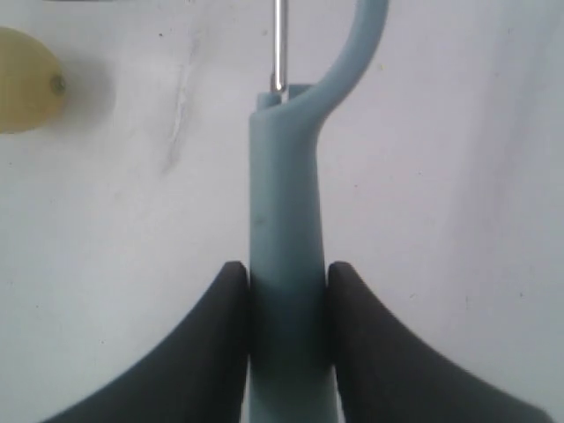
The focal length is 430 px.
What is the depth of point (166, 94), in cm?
25.3
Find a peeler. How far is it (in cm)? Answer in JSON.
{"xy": [285, 203], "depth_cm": 10.9}
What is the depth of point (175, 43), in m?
0.25
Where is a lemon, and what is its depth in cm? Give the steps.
Location: (26, 78)
Endpoints: (34, 38), (34, 129)
Apparent span = 129 - 38 = 91 px
True span: about 4.8 cm
Depth = focal length * true span / apparent span = 430 * 4.8 / 91 = 22.7 cm
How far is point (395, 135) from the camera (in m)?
0.23
